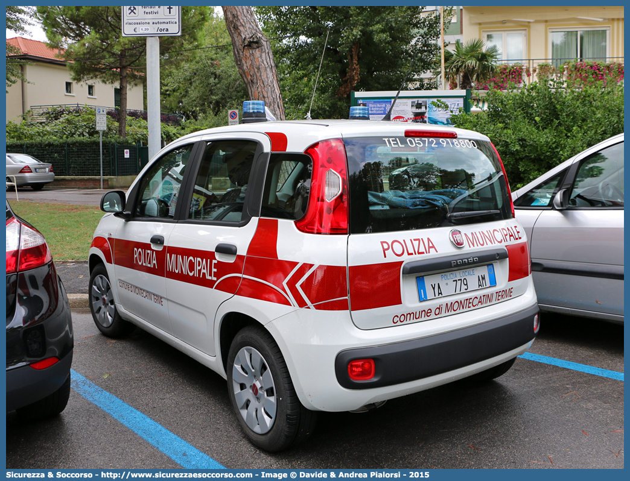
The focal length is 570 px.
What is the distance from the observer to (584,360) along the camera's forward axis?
4285 millimetres

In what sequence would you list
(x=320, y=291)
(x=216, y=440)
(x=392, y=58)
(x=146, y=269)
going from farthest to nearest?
(x=392, y=58)
(x=146, y=269)
(x=216, y=440)
(x=320, y=291)

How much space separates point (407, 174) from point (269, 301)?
0.96m

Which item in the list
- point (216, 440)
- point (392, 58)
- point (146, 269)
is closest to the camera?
point (216, 440)

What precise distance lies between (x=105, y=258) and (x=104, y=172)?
23481 mm

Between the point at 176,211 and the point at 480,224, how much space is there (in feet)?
6.41

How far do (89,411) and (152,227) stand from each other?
50.0 inches

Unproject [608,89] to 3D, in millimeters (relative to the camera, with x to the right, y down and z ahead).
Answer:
(3587, -1847, 6922)

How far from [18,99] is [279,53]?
22781mm

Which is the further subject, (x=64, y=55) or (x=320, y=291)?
(x=64, y=55)

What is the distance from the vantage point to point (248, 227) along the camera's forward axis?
3045mm

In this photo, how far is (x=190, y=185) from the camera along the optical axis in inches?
146

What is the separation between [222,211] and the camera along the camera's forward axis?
335 cm

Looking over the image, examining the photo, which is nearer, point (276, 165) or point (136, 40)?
point (276, 165)

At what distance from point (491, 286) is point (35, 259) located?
2.38 metres

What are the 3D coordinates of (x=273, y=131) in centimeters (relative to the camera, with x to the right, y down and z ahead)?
(-23, -61, 314)

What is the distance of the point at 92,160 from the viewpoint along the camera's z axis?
2638 cm

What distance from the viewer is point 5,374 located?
2619mm

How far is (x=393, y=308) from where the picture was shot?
269cm

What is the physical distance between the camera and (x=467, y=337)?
287cm

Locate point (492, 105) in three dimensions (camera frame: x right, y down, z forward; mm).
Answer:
(2301, -1760, 7359)

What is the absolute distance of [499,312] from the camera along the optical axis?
10.1 ft
